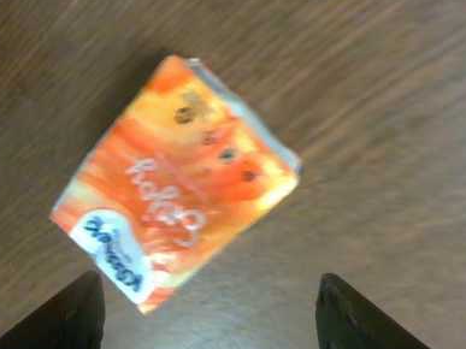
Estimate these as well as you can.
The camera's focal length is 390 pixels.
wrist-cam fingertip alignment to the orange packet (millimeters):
left: 6; up: 16
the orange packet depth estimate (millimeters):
119
